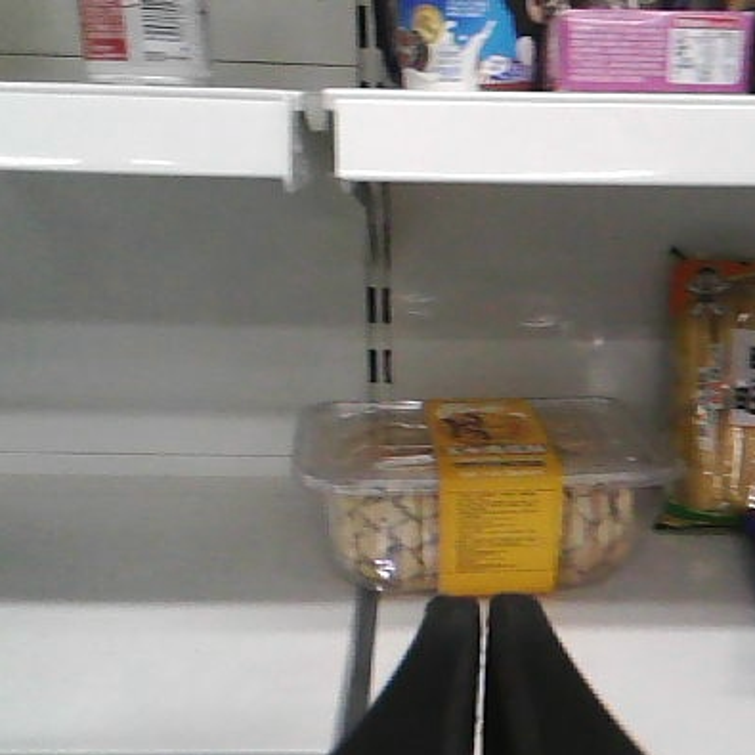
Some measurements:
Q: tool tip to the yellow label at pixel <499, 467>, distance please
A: Looks like 16.6in.
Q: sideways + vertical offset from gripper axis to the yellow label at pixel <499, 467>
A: It's 0.5in to the right and 5.7in down.
